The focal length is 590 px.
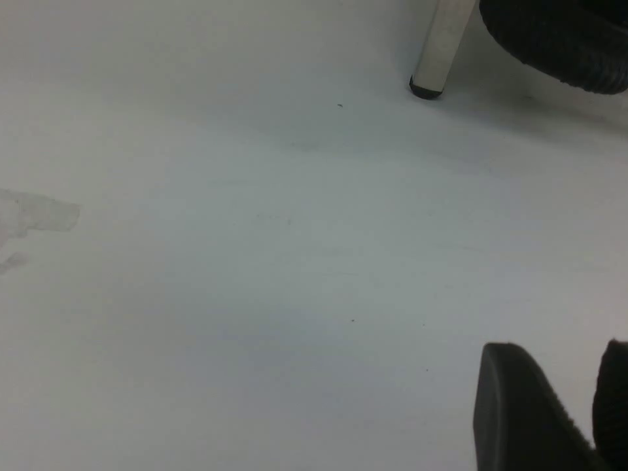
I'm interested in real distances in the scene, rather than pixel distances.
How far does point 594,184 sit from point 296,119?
0.612 ft

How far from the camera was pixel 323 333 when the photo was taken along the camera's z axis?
9.73 inches

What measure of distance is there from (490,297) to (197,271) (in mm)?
137

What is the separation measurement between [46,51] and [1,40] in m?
0.025

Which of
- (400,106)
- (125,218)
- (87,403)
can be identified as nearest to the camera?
(87,403)

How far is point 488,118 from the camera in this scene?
15.28 inches

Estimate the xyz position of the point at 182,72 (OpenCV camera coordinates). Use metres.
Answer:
(-0.078, -0.097, 0.356)

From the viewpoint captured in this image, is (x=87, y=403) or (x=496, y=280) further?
(x=496, y=280)

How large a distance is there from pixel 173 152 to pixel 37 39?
0.396 feet

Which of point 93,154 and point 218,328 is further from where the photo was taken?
point 93,154

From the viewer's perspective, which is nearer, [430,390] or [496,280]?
[430,390]

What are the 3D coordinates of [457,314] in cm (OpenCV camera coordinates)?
(6.6, 3.6, 26.8)

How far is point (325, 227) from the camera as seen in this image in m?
0.289

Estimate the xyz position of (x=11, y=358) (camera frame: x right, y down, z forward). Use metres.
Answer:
(-0.108, 0.044, 0.216)

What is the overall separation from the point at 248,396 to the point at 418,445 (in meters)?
0.066

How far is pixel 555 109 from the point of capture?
0.413 metres

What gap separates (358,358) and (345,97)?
188 mm

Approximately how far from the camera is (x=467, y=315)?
0.268 metres

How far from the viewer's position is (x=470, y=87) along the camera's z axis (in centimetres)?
41.1

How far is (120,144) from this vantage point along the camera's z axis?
0.303 metres

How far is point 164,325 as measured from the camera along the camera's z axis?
0.236 m

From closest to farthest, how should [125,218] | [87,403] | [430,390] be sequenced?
[87,403], [430,390], [125,218]

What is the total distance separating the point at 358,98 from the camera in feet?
1.225
